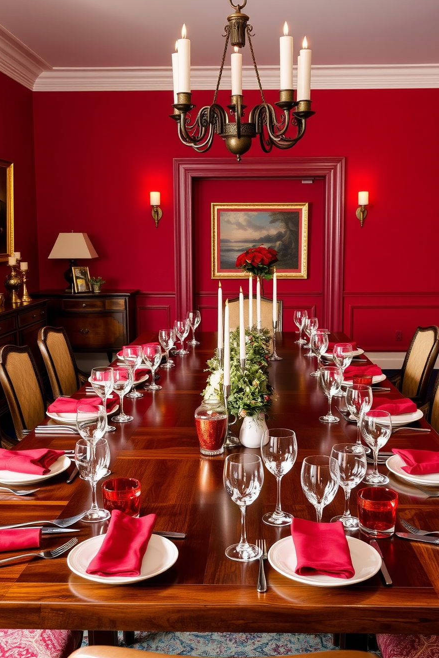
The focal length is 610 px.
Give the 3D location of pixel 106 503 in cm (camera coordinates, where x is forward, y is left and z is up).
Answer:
(156, 29, -44)

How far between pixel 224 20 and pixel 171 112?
157 cm

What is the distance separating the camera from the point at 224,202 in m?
6.61

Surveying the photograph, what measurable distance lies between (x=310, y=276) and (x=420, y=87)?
225 centimetres

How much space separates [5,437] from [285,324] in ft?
14.7

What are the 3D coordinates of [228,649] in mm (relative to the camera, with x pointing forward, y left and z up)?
(2204, -33, -1149)

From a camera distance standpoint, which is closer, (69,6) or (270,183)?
(69,6)

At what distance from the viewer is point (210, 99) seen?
6.27 metres

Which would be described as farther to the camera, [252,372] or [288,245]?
[288,245]

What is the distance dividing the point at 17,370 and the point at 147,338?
50.6 inches

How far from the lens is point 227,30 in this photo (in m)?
2.63

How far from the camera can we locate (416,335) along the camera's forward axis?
367 cm

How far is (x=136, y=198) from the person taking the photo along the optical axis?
6.43 meters

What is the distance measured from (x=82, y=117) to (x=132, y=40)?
1.30m

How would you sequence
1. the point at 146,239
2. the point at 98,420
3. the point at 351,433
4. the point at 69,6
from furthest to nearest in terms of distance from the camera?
the point at 146,239 → the point at 69,6 → the point at 351,433 → the point at 98,420

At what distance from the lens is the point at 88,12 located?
4614 millimetres

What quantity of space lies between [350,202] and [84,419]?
516 centimetres

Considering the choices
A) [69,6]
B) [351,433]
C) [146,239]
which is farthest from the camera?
[146,239]

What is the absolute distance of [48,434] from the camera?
2.22 m

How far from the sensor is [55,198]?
21.1 feet

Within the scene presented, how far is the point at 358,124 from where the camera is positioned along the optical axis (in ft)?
20.5

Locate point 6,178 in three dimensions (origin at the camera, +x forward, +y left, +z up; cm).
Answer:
(555, 195, 138)

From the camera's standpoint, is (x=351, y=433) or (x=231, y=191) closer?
(x=351, y=433)
